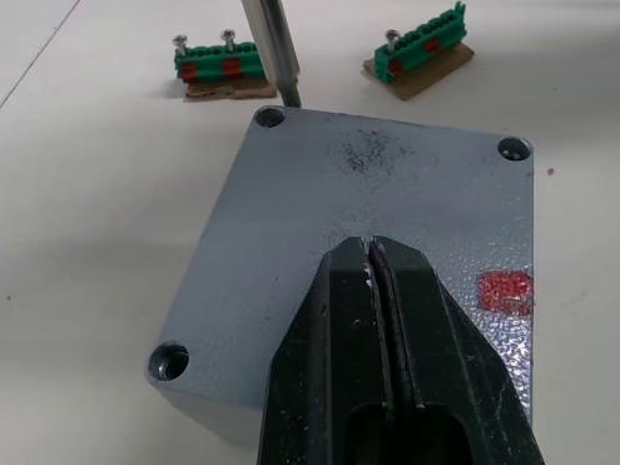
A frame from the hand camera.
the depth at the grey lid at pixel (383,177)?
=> 115 mm
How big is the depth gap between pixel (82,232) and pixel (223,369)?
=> 93 mm
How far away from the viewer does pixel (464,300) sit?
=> 96 mm
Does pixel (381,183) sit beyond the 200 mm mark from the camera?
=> no
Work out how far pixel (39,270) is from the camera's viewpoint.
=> 179 mm
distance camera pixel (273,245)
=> 107 mm
